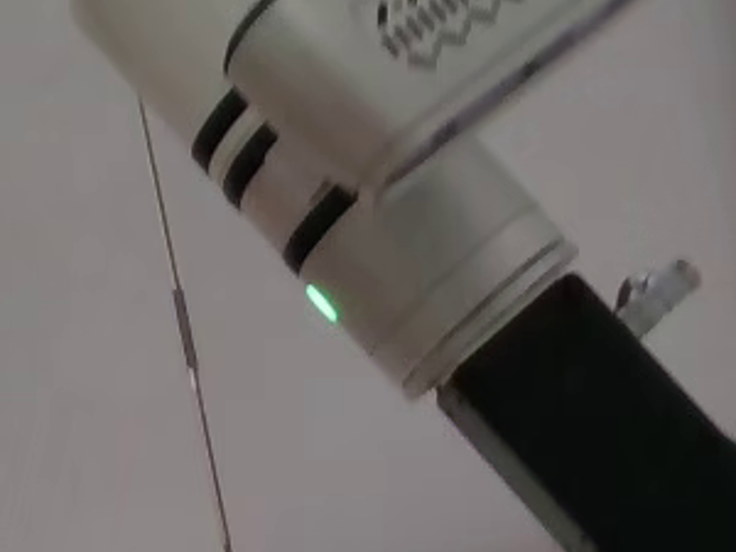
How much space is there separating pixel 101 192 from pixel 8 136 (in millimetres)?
56

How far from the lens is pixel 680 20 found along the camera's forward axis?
0.894m

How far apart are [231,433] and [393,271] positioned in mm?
507

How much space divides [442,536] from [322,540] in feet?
0.238

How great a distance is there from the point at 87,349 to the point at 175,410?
5.9cm

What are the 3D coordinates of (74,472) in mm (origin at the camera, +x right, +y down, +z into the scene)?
(-159, 107, 832)

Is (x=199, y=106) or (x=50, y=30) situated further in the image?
(x=50, y=30)

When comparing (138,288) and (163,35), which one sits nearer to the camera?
(163,35)

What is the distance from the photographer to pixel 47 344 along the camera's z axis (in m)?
0.821

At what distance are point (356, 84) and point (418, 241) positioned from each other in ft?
0.177

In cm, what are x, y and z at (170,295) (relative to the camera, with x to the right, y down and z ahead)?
(-10.9, 1.1, 83.4)

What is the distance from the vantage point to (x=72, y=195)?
0.815 m

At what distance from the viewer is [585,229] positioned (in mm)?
893

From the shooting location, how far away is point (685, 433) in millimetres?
353

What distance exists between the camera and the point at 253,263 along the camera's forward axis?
84.3cm

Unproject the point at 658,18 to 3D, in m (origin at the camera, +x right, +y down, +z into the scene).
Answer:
(0.177, -0.157, 0.891)

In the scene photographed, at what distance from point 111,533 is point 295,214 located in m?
0.513

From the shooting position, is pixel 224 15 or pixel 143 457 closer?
pixel 224 15

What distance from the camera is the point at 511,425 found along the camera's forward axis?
1.159 ft

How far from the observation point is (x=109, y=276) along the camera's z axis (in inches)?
32.48

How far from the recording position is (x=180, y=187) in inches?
32.59
